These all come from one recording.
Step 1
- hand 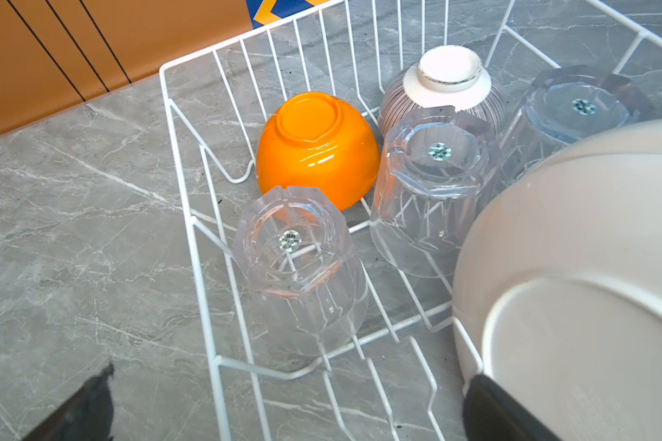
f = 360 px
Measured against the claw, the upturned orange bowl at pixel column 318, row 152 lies right.
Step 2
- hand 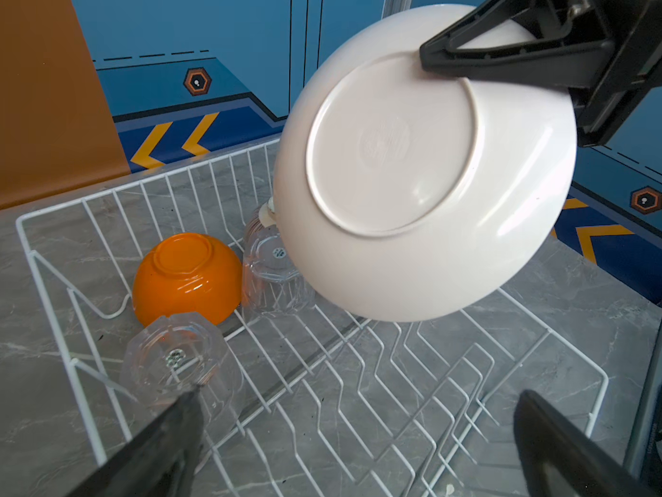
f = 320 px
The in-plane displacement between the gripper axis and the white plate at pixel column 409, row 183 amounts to 3 centimetres to the right and 3 centimetres up.
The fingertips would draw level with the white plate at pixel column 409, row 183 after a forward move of 10 centimetres.
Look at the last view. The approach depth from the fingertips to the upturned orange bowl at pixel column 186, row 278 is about 21 centimetres.
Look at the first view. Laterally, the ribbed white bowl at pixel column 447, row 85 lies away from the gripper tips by 13 centimetres to the right.
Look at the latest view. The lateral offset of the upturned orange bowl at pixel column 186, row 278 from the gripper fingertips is 17 centimetres to the left.
